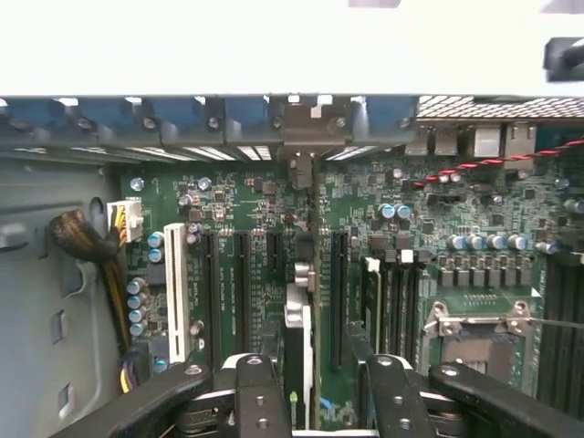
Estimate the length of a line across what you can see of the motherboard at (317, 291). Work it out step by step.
True size ≈ 27.2 cm
Edges: (128, 304), (545, 276)
Size in pixels = sqrt((545 - 128)^2 + (304 - 276)^2) = 418 px
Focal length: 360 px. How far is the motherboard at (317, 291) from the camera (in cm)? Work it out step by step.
Distance = focal length * true size / size in pixels = 360 * 27.2 / 418 = 23.4 cm
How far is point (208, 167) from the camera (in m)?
0.22
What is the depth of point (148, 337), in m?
0.23
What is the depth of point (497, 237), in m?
0.23
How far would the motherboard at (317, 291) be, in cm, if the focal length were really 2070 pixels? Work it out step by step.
Distance = focal length * true size / size in pixels = 2070 * 27.2 / 418 = 134.7 cm
